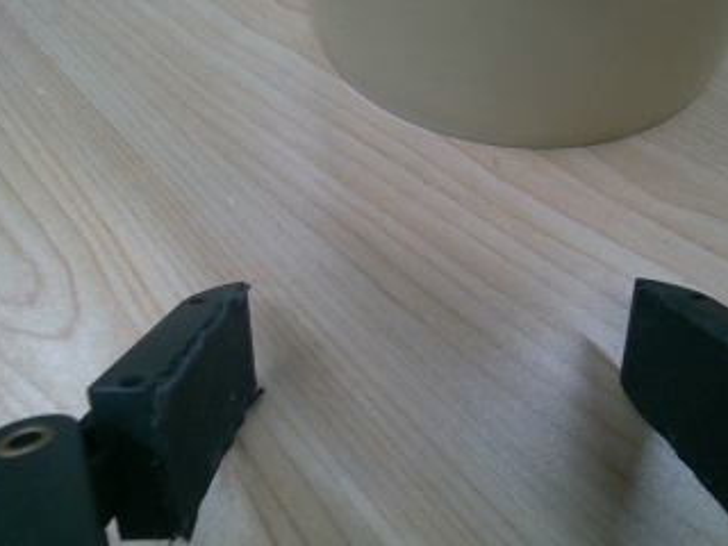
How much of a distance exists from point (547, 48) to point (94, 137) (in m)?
0.12

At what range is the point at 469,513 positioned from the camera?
0.293 ft

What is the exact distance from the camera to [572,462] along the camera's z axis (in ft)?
0.30

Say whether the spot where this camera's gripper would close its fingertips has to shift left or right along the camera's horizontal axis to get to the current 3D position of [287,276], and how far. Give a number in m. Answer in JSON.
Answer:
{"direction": "left", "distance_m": 0.033}

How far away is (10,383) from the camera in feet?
0.35

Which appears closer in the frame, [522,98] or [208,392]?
[208,392]

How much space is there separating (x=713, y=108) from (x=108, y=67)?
18.1cm

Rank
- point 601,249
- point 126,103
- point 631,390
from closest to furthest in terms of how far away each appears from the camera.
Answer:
point 631,390
point 601,249
point 126,103

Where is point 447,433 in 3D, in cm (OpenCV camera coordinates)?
(1.7, 3.2, 9.7)

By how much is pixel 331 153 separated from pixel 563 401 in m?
0.09

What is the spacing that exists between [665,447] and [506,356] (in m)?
0.04

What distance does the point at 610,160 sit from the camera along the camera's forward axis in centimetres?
12.8

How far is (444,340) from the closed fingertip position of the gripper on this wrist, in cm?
0.8

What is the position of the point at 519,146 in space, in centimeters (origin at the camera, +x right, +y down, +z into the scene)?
(4.2, -3.4, 13.2)

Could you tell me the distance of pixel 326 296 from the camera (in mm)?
113

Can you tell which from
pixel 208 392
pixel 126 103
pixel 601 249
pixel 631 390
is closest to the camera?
pixel 208 392

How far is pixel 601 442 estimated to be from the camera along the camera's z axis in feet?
0.31

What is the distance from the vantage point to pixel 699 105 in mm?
136

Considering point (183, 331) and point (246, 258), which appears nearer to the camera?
point (183, 331)

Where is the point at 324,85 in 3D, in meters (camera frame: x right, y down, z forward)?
(-0.012, -0.056, 0.148)

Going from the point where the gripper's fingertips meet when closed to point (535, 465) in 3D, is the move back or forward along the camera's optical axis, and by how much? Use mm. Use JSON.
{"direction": "back", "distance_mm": 19}

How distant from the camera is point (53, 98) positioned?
0.494 ft

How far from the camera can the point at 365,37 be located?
128 millimetres

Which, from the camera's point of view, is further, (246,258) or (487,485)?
(246,258)

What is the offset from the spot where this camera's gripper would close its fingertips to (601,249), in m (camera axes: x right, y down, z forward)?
(0.041, -0.014, 0.003)

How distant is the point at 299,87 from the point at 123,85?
53mm

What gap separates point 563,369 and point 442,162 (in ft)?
0.20
